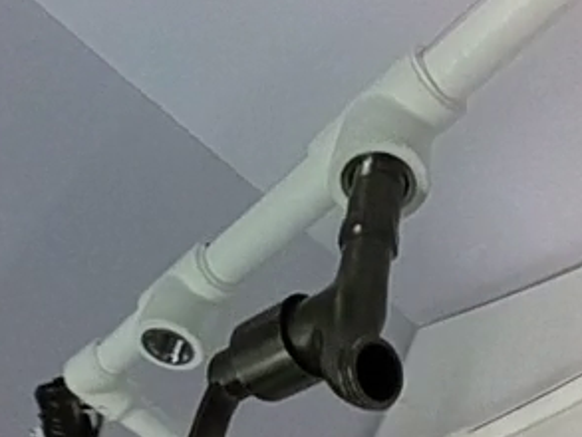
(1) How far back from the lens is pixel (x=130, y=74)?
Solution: 0.839 meters.
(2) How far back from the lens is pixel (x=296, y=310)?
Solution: 0.206 meters.
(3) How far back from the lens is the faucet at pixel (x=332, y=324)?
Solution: 0.192 meters.
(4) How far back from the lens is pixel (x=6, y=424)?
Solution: 0.613 meters.
